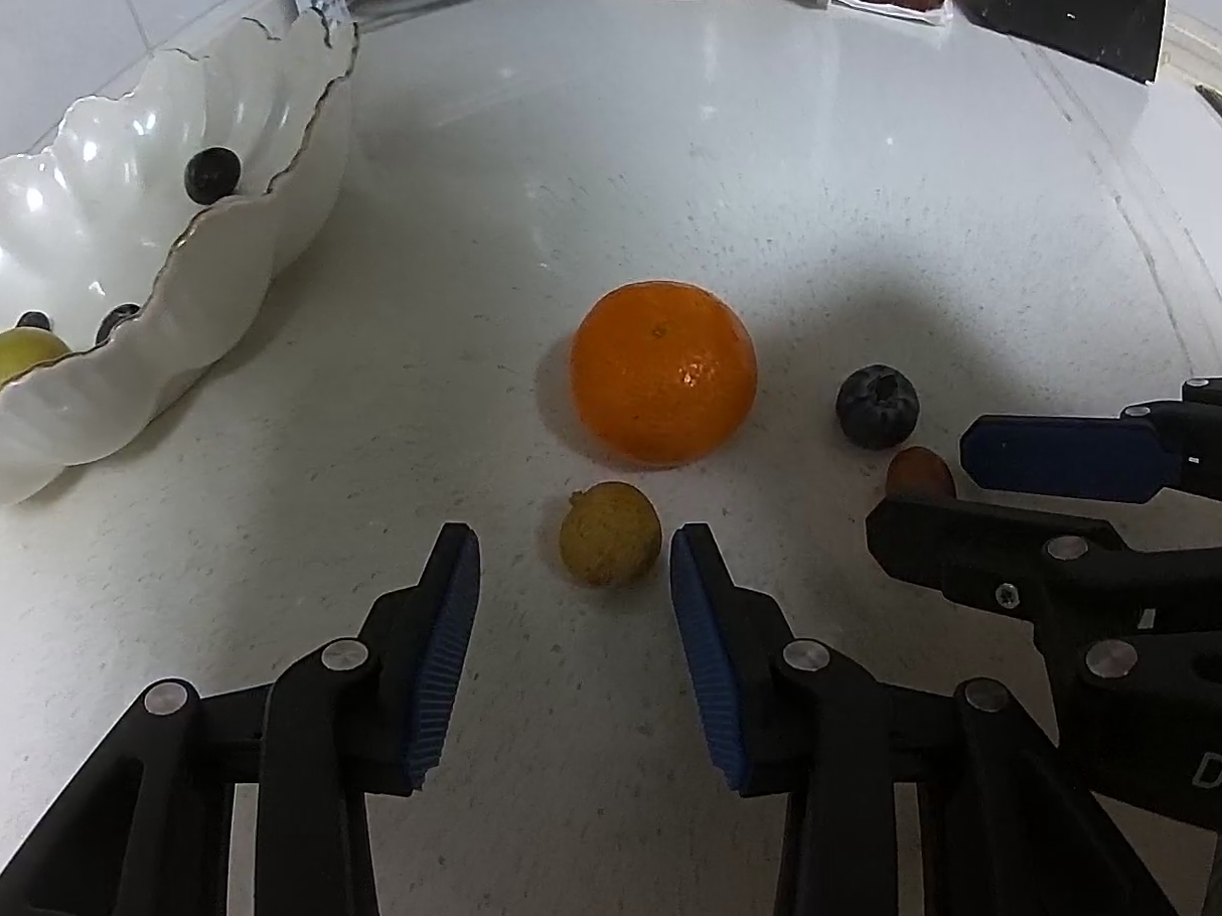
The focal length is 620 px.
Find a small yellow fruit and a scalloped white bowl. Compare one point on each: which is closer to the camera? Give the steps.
Small yellow fruit: at (610, 533), depth ≈ 12.6 cm
Scalloped white bowl: at (248, 242), depth ≈ 15.0 cm
Comparison: 12.6 < 15.0
Closer to the camera: small yellow fruit
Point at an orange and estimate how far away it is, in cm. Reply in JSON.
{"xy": [662, 372], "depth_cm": 13.3}
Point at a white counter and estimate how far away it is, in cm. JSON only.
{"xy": [782, 181], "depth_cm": 22.2}
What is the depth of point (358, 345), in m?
0.194
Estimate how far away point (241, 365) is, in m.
0.195
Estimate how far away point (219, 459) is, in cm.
17.1
